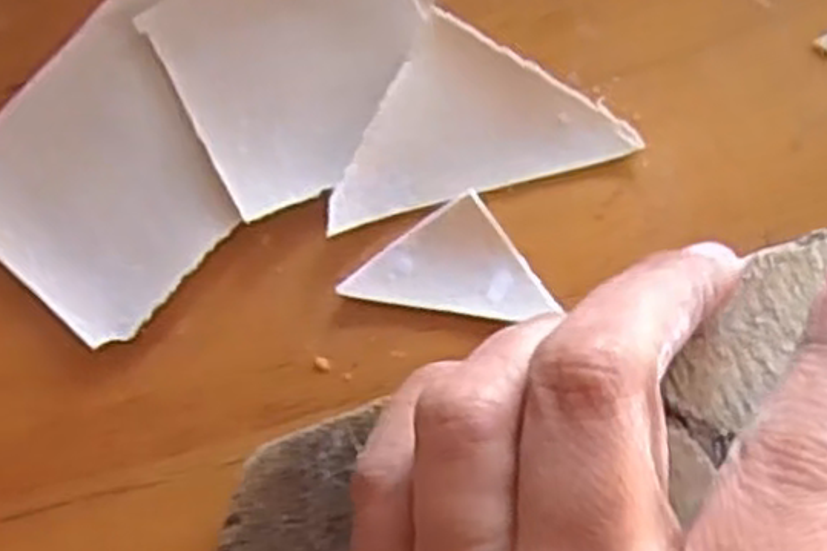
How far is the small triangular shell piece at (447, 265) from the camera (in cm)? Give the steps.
Edge pixels: (337, 292), (551, 294)
True span ≈ 4.2 cm
Apparent span = √((551 - 337)² + (294 - 292)²) = 214 px
Focal length ≈ 1100 px
Distance = focal length × true span / apparent span = 1100 × 4.2 / 214 = 21.6 cm
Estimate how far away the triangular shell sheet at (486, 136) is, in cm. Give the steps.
Edge pixels: (455, 16), (331, 236)
True span ≈ 5.0 cm
Apparent span = √((455 - 331)² + (236 - 16)²) = 253 px
Distance = focal length × true span / apparent span = 1100 × 5.0 / 253 = 21.7 cm
